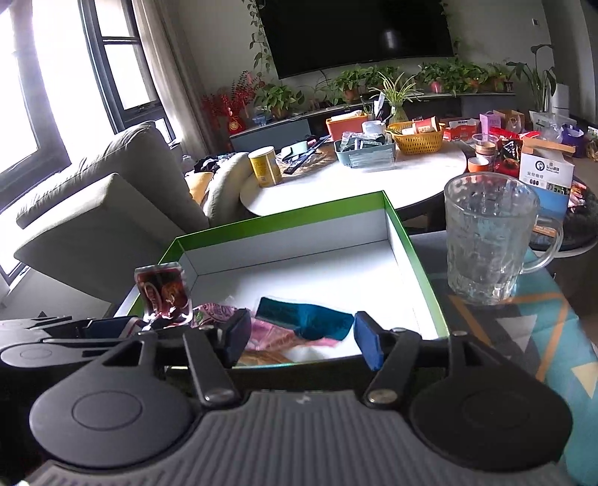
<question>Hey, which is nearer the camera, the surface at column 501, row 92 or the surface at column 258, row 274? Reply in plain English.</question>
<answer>Pretty sure it's the surface at column 258, row 274.</answer>
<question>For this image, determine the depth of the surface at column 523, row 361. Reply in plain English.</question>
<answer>Approximately 15.9 centimetres.</answer>
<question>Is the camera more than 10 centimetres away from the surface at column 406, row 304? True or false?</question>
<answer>True</answer>
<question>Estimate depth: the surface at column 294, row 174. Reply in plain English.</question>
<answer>Approximately 90.9 centimetres.</answer>
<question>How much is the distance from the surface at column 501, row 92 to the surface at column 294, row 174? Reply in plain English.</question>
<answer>Somewhere around 235.3 centimetres.</answer>
